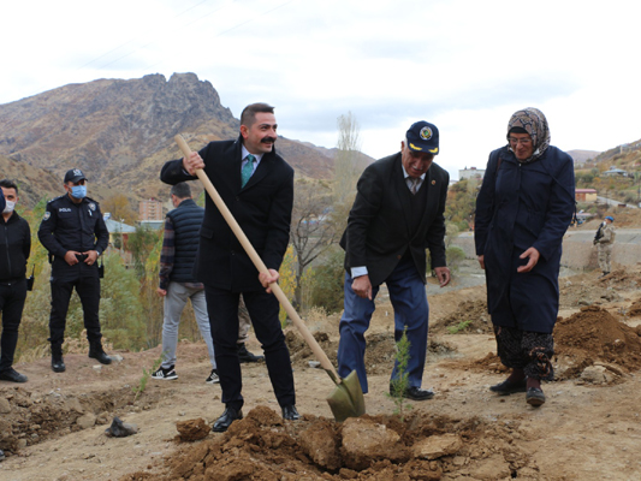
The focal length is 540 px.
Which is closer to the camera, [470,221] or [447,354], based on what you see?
[447,354]

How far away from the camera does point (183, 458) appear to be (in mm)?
2870

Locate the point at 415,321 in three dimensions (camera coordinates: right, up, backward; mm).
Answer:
(737, -630, -4183)

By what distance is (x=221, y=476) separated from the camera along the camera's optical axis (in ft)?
8.13

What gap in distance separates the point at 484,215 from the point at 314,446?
226 cm

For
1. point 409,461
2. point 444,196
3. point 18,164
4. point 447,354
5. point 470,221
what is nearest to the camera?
point 409,461

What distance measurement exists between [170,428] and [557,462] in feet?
8.23

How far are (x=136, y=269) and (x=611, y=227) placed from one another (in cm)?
2094

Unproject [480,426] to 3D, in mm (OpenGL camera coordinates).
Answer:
(1012, -1176, -3409)

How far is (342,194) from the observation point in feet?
151

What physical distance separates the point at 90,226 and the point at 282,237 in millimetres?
3792

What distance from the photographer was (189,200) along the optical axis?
19.6ft

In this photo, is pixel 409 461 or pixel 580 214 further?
pixel 580 214

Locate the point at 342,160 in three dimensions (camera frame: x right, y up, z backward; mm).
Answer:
(1969, 7275, -49029)

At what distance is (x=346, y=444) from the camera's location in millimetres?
2840

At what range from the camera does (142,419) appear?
4.21m

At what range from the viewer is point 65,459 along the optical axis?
3277 mm

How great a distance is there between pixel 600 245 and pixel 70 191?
16393 mm

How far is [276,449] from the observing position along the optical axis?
2942 millimetres

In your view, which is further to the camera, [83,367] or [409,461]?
[83,367]

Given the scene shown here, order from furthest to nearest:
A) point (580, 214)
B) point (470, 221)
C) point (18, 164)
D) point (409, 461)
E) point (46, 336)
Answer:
point (18, 164) → point (470, 221) → point (580, 214) → point (46, 336) → point (409, 461)

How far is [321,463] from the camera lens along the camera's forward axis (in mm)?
2818

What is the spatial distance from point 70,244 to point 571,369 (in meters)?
5.47
